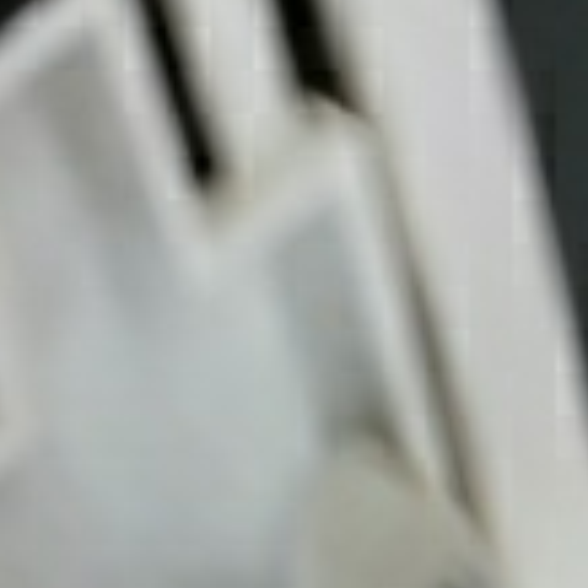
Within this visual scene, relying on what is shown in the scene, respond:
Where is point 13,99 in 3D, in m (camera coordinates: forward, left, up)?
(0.158, 0.052, 0.020)

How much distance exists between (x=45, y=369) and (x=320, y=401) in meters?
0.056

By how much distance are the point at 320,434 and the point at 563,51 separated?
0.067 metres

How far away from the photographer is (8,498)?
0.168 metres

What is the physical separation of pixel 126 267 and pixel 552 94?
9.0 cm

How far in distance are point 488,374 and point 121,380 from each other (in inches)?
2.88

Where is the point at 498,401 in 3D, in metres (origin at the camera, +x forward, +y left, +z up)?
(0.169, -0.040, -0.012)

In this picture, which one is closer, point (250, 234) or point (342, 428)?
point (250, 234)

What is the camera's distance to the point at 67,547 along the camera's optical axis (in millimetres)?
172

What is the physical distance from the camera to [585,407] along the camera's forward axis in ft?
0.629

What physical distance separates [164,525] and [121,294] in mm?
29

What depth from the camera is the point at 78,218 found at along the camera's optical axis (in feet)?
0.539

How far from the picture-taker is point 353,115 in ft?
0.550

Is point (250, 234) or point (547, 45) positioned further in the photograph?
point (547, 45)

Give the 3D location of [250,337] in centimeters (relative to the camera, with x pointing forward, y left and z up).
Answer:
(17.4, 0.9, -0.5)

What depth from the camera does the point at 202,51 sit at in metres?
0.162

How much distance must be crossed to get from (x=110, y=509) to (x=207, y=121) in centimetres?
4.9

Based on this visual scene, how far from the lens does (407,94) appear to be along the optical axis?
161mm

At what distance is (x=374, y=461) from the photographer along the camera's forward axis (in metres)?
0.175

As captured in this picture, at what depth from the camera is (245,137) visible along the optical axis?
164 millimetres
